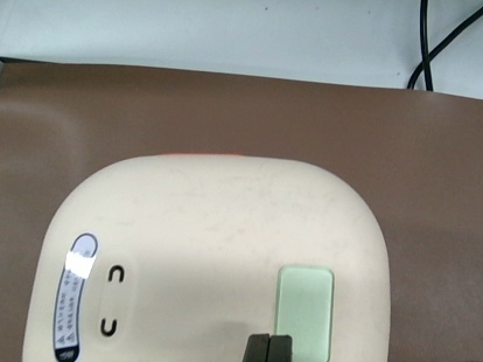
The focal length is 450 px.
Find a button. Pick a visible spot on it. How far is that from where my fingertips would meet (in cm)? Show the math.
Where the fingertips would meet: pixel (275, 357), depth: about 15.5 cm
Button: pixel (305, 286), depth: about 20.5 cm
Forward = object depth - fingertip depth = 20.5 - 15.5 = 5.0 cm
Right of the fingertips: about 1.0 cm
Down from the fingertips: about -1.5 cm
Distance = sqrt(forward^2 + right^2 + down^2) = sqrt(5.0^2 + 1.0^2 + (-1.5)^2) = 5.3 cm
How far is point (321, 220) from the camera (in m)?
0.215
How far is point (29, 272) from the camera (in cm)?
43.0
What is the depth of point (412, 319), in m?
0.379
